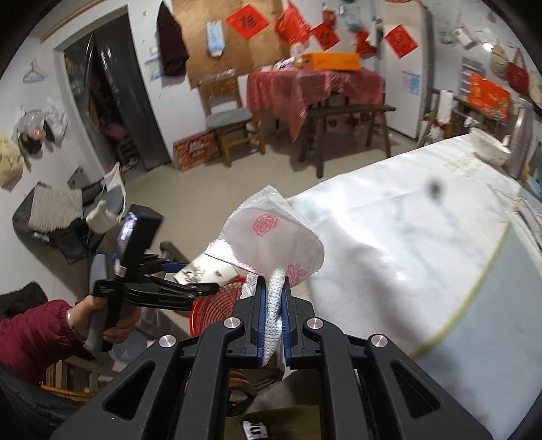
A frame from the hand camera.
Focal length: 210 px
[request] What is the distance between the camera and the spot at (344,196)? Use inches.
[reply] About 9.1 inches
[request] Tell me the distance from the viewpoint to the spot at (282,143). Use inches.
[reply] About 77.8 inches
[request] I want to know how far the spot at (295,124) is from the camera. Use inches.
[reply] About 50.5 inches
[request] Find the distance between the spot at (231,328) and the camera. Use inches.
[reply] About 2.8 inches
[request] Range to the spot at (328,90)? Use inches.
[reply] About 46.3 inches
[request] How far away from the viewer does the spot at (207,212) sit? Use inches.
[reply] About 54.1 inches
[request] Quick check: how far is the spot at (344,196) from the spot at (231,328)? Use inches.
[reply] About 8.0 inches
